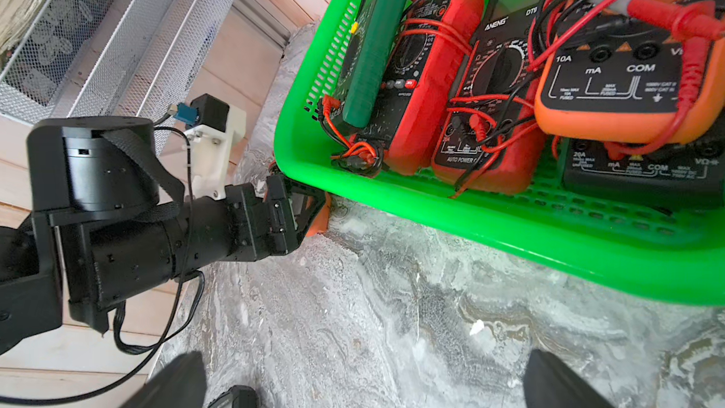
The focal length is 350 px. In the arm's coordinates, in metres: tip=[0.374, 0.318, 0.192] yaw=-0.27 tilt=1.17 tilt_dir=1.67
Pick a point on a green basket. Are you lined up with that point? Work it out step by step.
Green basket: pixel (592, 241)
Spot straight below the gripper: (561, 399)
Error right in the image ≈ 0.053 m
Error up in the image ≈ 0.050 m
Image right, in the arm's axes = (cos(yaw), sin(yaw)) = (cos(-0.27), sin(-0.27)) = (0.964, -0.267)
Image up, in the arm's axes = (-sin(yaw), cos(yaw)) = (0.267, 0.964)
Move = error right × image right + error up × image up = 0.053 × (0.964, -0.267) + 0.050 × (0.267, 0.964) = (0.064, 0.034) m
New position = tip + move = (0.374, 0.318) + (0.064, 0.034) = (0.438, 0.352) m
Distance to move = √(0.064² + 0.034²) = 0.072 m
Lined up (within 0.02 m)? 0.072 ≥ 0.02, so no
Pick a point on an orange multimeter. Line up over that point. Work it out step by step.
Orange multimeter: pixel (606, 96)
Spot straight below the gripper: (561, 399)
Error right in the image ≈ 0.078 m
Error up in the image ≈ 0.116 m
Image right, in the arm's axes = (cos(yaw), sin(yaw)) = (cos(-0.27), sin(-0.27)) = (0.964, -0.267)
Image up, in the arm's axes = (-sin(yaw), cos(yaw)) = (0.267, 0.964)
Move = error right × image right + error up × image up = 0.078 × (0.964, -0.267) + 0.116 × (0.267, 0.964) = (0.106, 0.091) m
New position = tip + move = (0.374, 0.318) + (0.106, 0.091) = (0.480, 0.409) m
Distance to move = √(0.106² + 0.091²) = 0.140 m
Lined up before moving (within 0.02 m)? 0.140 ≥ 0.02, so no
